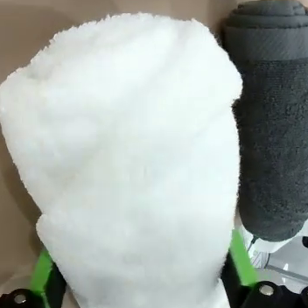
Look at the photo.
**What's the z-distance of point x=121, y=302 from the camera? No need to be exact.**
12 cm

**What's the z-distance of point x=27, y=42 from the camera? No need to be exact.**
12 cm

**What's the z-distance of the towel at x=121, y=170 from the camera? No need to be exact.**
9 cm

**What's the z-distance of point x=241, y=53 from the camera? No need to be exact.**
21 cm

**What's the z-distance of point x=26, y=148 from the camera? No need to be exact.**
9 cm

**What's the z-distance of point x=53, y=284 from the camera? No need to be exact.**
11 cm

